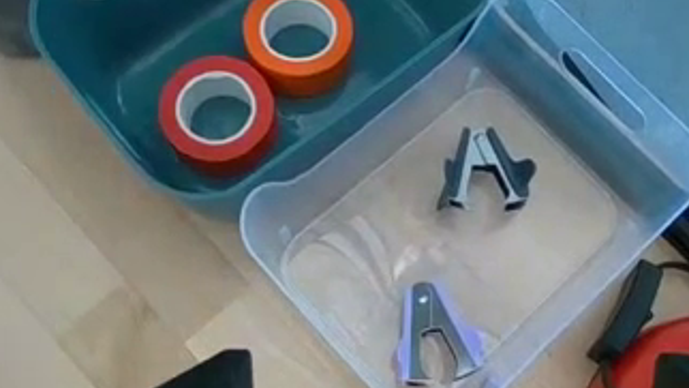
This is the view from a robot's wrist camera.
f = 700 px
the red tape roll @ (217,112) distance to camera: 0.404 meters
the teal bin @ (99,39) distance to camera: 0.379 meters
the point at (450,365) distance to camera: 0.365 meters
the point at (322,73) distance to camera: 0.399 meters
